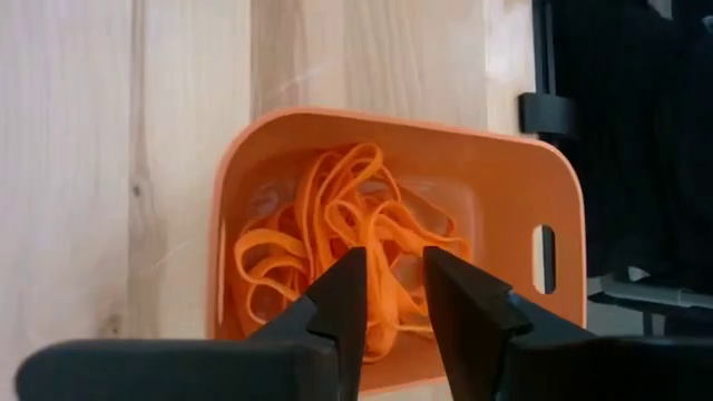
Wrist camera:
horizontal and vertical gripper correction for the orange basket at (498, 178): 5.9 centimetres to the right, then 0.6 centimetres up
fingertips to the orange basket at (498, 178) along approach axis: 7.8 centimetres
